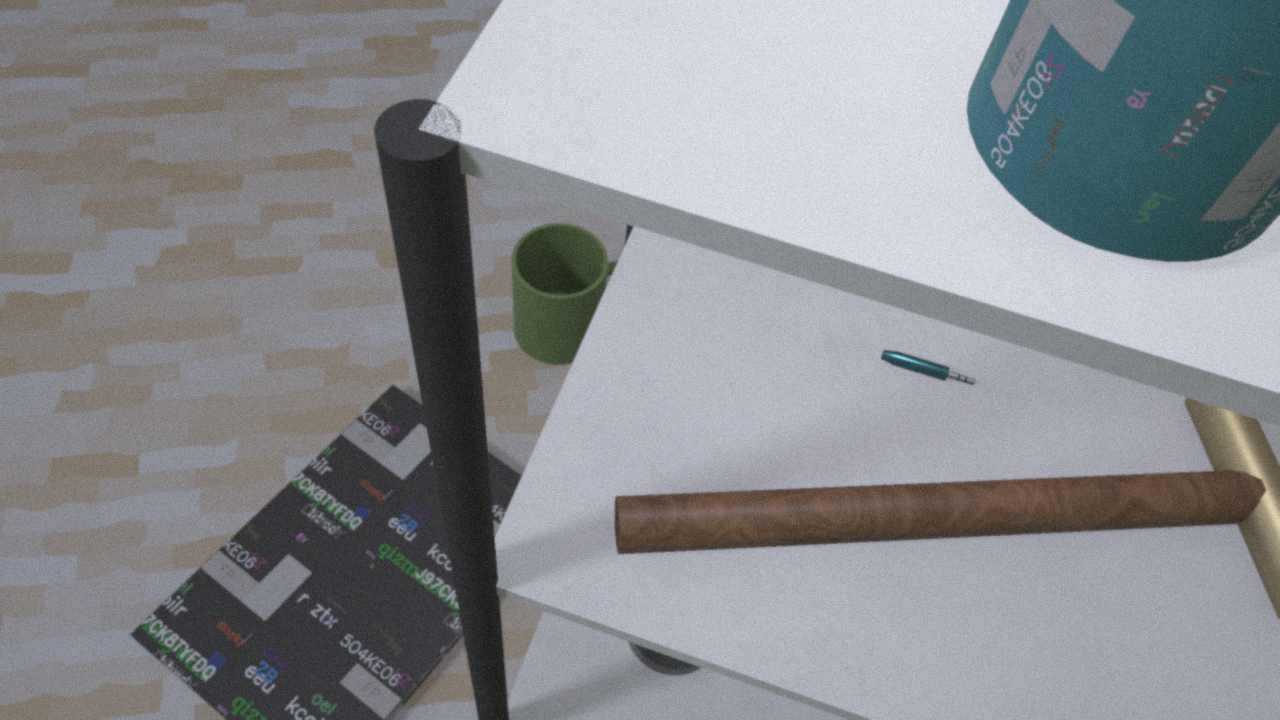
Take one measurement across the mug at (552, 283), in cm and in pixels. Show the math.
Physical size ≈ 10.8 cm
Endpoints: (523, 350), (578, 226)
Size in the image = √((578 − 523)² + (350 − 226)²) = 136 px
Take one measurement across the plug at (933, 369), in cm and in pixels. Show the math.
Physical size ≈ 4.7 cm
Endpoints: (882, 354), (974, 382)
Size in the image = √((974 − 882)² + (382 − 354)²) = 96 px
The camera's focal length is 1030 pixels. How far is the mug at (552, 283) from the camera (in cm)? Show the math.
Distance = focal length × physical size ÷ size in the image = 1030 × 10.8 ÷ 136 = 81.8 cm
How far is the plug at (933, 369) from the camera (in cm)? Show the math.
Distance = focal length × physical size ÷ size in the image = 1030 × 4.7 ÷ 96 = 50.4 cm
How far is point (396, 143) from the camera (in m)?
0.219
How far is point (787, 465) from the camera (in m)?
0.483
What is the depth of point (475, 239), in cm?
88.9
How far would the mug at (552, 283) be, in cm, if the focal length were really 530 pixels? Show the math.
Distance = focal length × physical size ÷ size in the image = 530 × 10.8 ÷ 136 = 42.1 cm
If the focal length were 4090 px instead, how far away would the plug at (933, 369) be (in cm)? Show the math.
Distance = focal length × physical size ÷ size in the image = 4090 × 4.7 ÷ 96 = 200.2 cm
